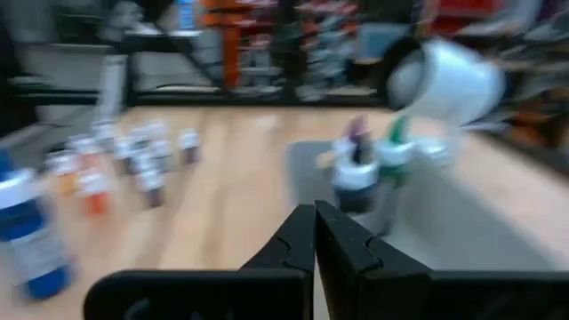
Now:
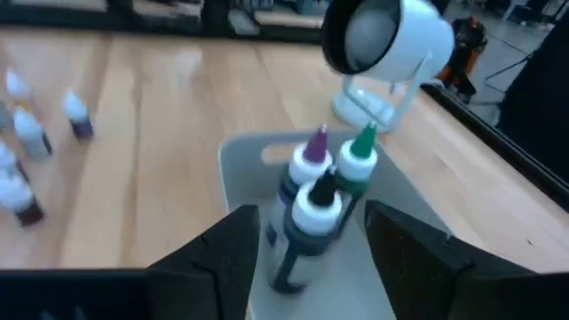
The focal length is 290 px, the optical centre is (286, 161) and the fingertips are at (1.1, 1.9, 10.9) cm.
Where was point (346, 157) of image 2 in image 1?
[384, 146]
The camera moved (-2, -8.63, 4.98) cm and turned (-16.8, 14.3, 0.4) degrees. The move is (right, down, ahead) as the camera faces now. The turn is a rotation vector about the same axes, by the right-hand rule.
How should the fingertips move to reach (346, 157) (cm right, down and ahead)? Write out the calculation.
In image 1: (384, 146)
Lens distortion: small
Corrected for the turn = (384, 146) rotated by (16.8, -14.3, -0.4) degrees = (311, 59)
Parallax in y = 59 - 157 = -98 px
Pixels from centre = 59 - 161 = -102 px
Depth = (focal length · move down - pixels from centre · move ahead) / parallax = (290 · (-8.63) - (-102) · 4.98) / (-98) = (-2502.7 - (-507.96)) / (-98) = -1994.74 / (-98) = 20.4 cm
Right of the camera = (x - centre x) · depth / focal length = (346 - 286) · 20.4 / 290 = 4.2 cm
Down from the camera = (y - centre y) · depth / focal length = (157 - 161) · 20.4 / 290 = -0.3 cm
Offset = (right, down, depth) - fingertips = (4.2, -0.3, 20.4) - (1.1, 1.9, 10.9) = (3.1, -2.2, 9.5) cm
Between the fingers? no
